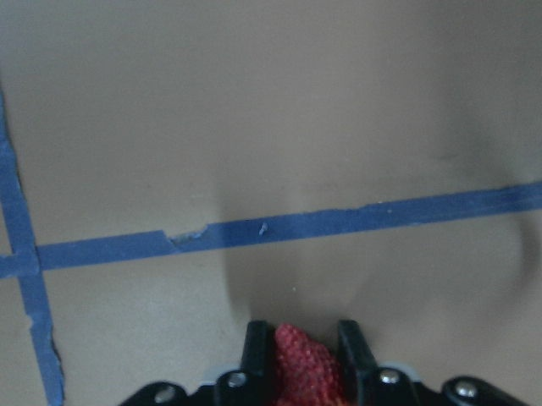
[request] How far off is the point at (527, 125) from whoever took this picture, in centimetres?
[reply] 14.0 centimetres
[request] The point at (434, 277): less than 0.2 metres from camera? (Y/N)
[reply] Y
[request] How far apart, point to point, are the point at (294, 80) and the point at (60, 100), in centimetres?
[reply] 8.4 centimetres
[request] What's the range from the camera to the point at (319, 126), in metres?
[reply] 0.141 metres
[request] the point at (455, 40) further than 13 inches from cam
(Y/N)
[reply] N
